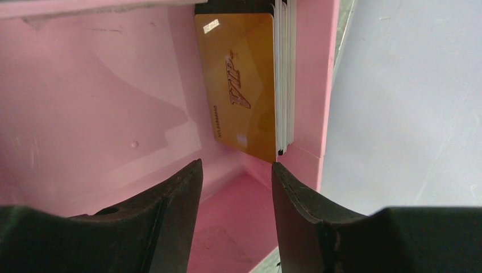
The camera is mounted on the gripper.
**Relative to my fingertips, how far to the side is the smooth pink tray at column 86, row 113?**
7.4cm to the left.

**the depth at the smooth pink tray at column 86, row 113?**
12.3cm.

